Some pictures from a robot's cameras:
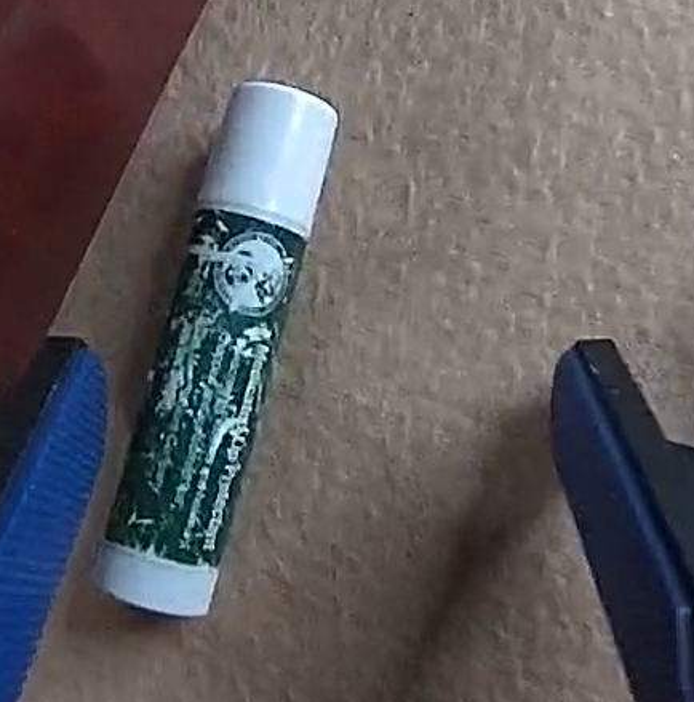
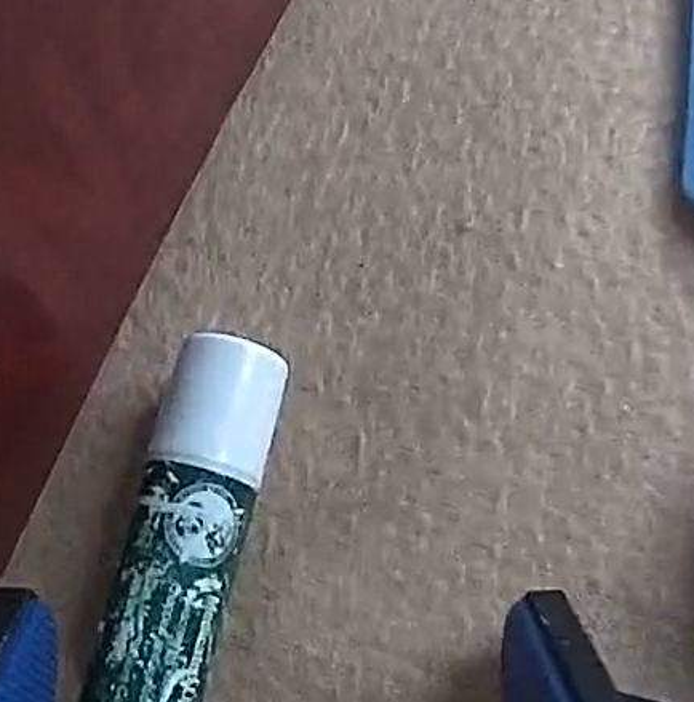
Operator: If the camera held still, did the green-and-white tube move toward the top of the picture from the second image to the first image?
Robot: yes
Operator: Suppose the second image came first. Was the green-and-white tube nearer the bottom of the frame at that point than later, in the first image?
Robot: yes
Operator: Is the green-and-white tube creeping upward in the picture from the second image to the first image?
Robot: yes
